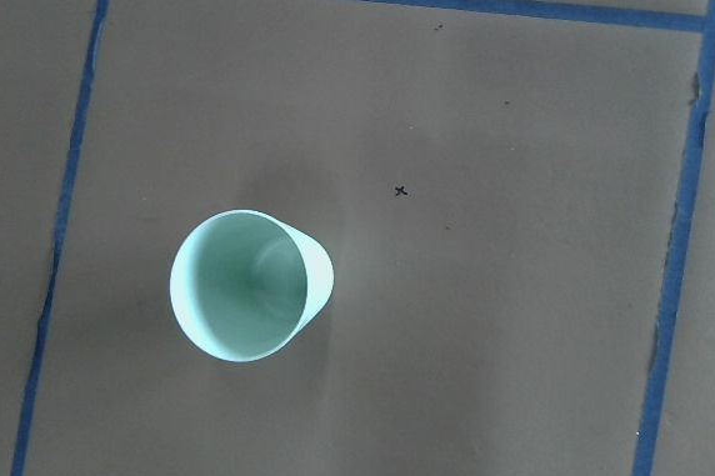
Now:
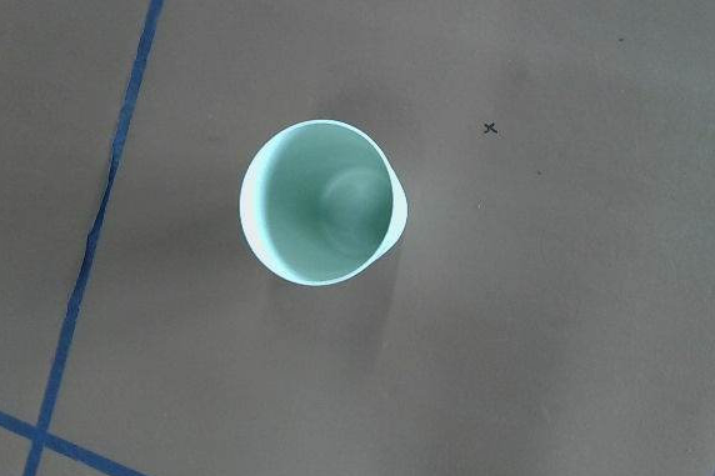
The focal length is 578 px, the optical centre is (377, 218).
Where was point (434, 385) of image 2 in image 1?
[373, 431]
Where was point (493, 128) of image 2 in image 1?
[403, 190]
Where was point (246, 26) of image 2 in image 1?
[171, 113]
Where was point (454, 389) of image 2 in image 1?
[392, 433]
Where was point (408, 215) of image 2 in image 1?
[334, 276]
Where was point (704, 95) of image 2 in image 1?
[583, 147]
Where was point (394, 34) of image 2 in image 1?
[306, 111]
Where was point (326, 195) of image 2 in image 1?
[258, 264]
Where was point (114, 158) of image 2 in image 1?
[56, 245]
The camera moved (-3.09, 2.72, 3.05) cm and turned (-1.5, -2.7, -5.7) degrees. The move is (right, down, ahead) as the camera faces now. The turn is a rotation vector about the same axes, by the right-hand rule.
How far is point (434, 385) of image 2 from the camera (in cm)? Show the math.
In image 1: (373, 431)
Lens distortion: small
Without the rotation = (373, 431) rotated by (1.5, 2.7, 5.7) degrees = (380, 414)
Parallax in x = 380 - 434 = -54 px
Pixels from centre = 380 - 377 = 3 px
Depth = (focal length * move right - pixels from centre * move ahead) / parallax = (578 * (-3.09) - 3 * 3.05) / (-54) = (-1786.02 - 9.15) / (-54) = -1795.17 / (-54) = 33.2 cm
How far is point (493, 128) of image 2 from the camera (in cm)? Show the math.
In image 1: (403, 190)
Lens distortion: small
Without the rotation = (403, 190) rotated by (1.5, 2.7, 5.7) degrees = (434, 179)
Parallax in x = 434 - 493 = -59 px
Pixels from centre = 434 - 377 = 57 px
Depth = (focal length * move right - pixels from centre * move ahead) / parallax = (578 * (-3.09) - 57 * 3.05) / (-59) = (-1786.02 - 173.85) / (-59) = -1959.87 / (-59) = 33.2 cm
